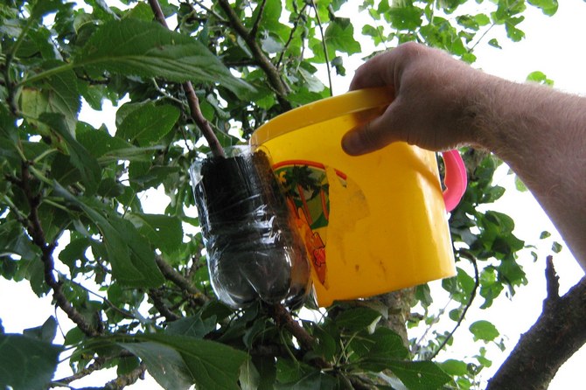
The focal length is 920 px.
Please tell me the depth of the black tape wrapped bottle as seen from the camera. 0.744m
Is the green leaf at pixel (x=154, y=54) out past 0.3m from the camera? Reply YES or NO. YES
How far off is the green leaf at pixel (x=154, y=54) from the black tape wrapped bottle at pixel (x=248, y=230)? 0.234m
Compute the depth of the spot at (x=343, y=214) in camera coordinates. 0.780m
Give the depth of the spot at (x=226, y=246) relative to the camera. 0.746m
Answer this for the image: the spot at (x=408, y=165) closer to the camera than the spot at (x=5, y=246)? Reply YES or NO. NO
